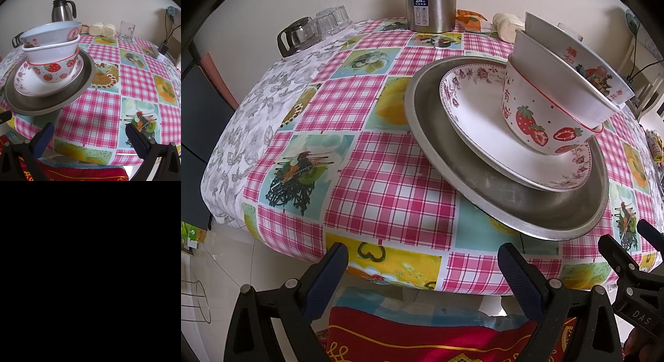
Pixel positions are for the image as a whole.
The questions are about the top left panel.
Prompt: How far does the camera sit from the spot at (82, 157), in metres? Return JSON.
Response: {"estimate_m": 0.121}

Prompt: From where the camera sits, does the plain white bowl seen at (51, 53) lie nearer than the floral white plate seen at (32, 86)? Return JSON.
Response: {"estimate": true}

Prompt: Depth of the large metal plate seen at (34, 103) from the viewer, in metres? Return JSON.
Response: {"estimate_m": 0.149}

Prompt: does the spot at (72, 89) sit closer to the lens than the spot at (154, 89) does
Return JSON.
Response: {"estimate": true}

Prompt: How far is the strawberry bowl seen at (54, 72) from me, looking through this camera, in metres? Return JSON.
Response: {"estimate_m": 0.138}

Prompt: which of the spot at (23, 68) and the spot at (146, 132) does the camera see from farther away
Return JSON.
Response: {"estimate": "spot at (23, 68)"}

